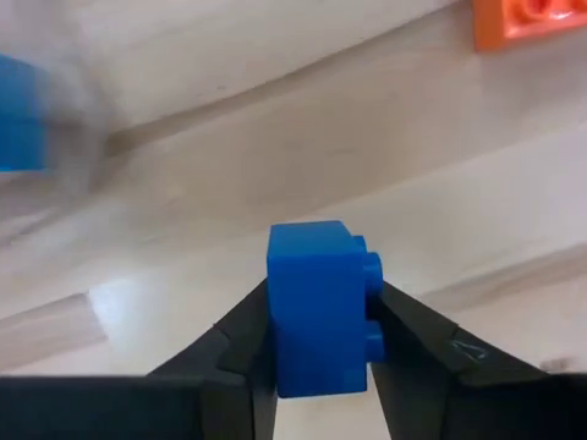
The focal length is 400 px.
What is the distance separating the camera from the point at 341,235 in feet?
0.316

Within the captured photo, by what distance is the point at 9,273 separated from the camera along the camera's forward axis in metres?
0.154

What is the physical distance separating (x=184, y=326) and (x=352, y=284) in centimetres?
9.9

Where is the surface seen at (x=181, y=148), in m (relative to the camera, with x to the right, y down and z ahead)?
(-0.041, -0.026, 0.144)

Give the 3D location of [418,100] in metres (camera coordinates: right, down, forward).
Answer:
(0.044, -0.042, 0.139)

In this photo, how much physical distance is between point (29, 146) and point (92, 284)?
0.193 feet

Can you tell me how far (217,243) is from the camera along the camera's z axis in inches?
5.94

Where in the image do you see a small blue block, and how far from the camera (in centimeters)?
(314,304), 8.2 centimeters

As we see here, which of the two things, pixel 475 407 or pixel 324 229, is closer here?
pixel 475 407

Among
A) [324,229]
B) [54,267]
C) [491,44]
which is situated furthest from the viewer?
[54,267]

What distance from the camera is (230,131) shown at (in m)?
0.142

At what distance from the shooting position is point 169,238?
0.151m

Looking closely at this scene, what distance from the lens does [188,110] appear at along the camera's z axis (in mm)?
141

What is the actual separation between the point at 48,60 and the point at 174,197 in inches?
2.54

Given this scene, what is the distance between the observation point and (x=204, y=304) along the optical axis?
0.512ft

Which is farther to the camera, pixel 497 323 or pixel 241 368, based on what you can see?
pixel 497 323

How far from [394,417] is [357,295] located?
2.6 cm

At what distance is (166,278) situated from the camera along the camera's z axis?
0.154 m
